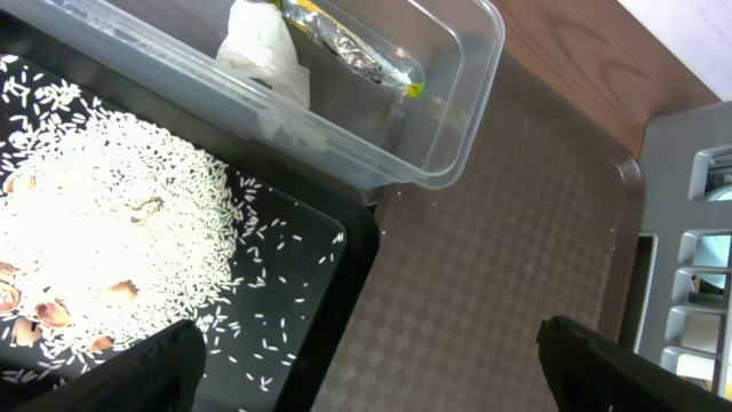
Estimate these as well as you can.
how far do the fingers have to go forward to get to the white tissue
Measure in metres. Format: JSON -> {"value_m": 0.199}
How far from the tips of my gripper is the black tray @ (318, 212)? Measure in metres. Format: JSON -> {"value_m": 0.194}
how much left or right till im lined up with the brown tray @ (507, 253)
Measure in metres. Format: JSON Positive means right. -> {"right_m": 0.132}
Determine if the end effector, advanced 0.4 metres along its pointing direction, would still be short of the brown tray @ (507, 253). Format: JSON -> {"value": false}
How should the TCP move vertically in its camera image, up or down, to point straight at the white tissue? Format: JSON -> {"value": "up"}
